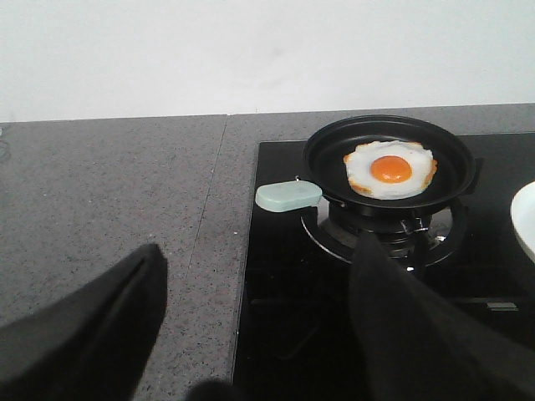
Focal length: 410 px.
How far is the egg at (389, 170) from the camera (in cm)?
41.0
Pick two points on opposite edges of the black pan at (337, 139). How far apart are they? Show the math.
Physical span ~ 15.9 cm
Edges: (305, 163), (475, 168)
Apparent span = sqrt((475 - 305)**2 + (168 - 163)**2) = 170 px
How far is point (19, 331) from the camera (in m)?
0.071
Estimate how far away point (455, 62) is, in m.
0.634
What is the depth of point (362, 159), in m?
0.432
